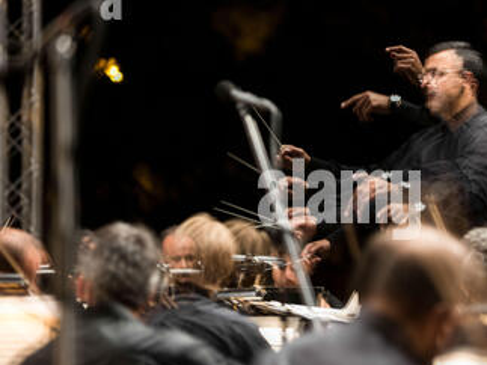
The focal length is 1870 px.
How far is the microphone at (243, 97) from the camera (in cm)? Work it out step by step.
Edges: (218, 83), (279, 111)
Actual size parallel to the image plane ≈ 21.2 cm
Apparent size = sqrt((279 - 218)^2 + (111 - 83)^2) = 67 px
Depth = focal length * actual size / apparent size = 1870 * 21.2 / 67 = 591.7 cm
